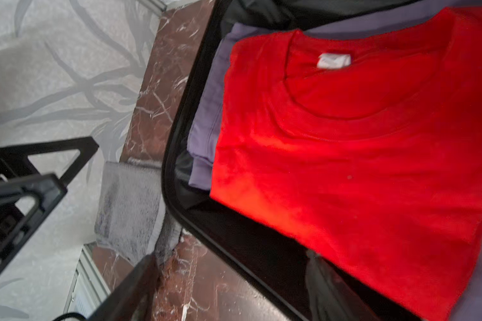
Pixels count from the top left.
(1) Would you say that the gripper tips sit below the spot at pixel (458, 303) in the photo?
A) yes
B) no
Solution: B
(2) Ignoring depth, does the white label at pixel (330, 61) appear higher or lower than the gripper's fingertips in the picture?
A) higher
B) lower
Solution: A
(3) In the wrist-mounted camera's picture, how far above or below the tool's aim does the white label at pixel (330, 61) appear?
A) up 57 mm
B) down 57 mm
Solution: A
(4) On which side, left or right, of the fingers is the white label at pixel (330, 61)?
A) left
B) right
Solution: B
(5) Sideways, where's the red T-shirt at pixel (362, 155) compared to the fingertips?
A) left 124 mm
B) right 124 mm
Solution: B
